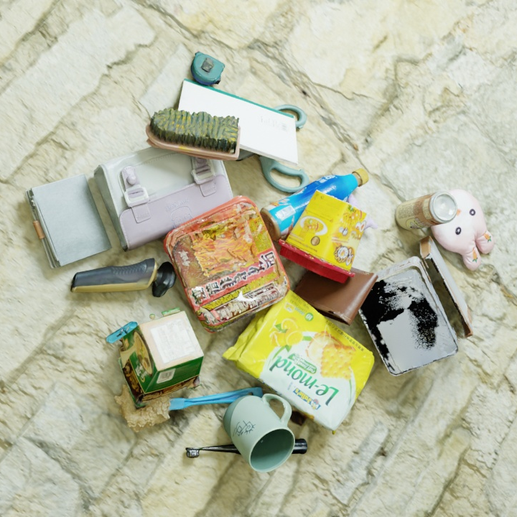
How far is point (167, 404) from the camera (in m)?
1.06
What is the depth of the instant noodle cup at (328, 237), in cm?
110.1
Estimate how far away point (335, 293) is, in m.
1.12
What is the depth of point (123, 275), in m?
1.03
